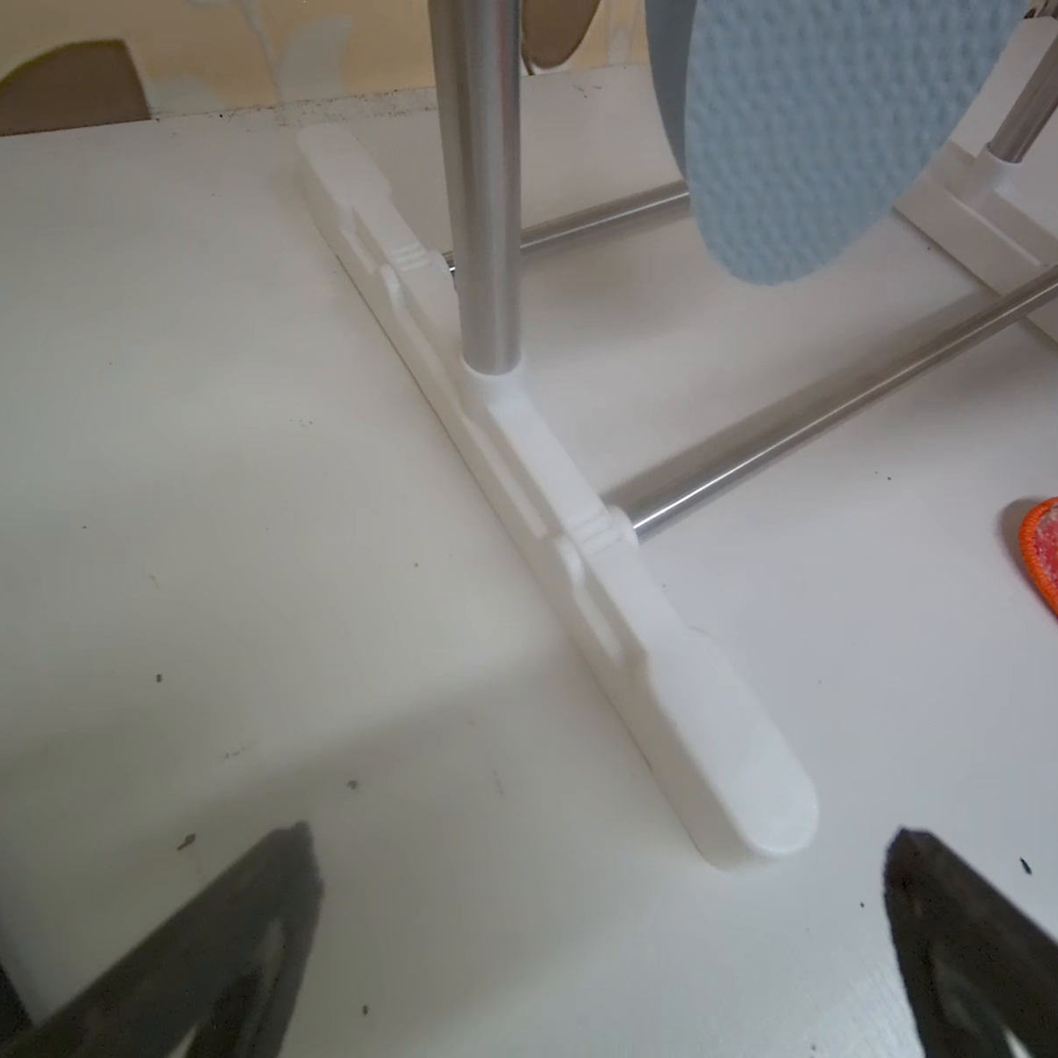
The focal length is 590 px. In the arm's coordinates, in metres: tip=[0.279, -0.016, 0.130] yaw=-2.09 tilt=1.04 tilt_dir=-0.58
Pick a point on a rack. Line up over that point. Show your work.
Rack: at (731, 777)
Spot straight below the gripper: (562, 894)
Offset right in the picture ≈ 0.048 m
Offset up in the picture ≈ 0.029 m
Picture right, in the arm's axes = (cos(yaw), sin(yaw)) = (cos(-2.09), sin(-2.09)) = (-0.496, -0.868)
Picture up, in the arm's axes = (-sin(yaw), cos(yaw)) = (0.868, -0.496)
Move = offset right × picture right + offset up × picture up = 0.048 × (-0.496, -0.868) + 0.029 × (0.868, -0.496) = (0.001, -0.056) m
Goal = tip + move = (0.279, -0.016) + (0.001, -0.056) = (0.280, -0.072) m
Distance to move = √(0.001² + (-0.056)²) = 0.056 m
Lined up before moving (within 0.02 m)? 0.056 ≥ 0.02, so no
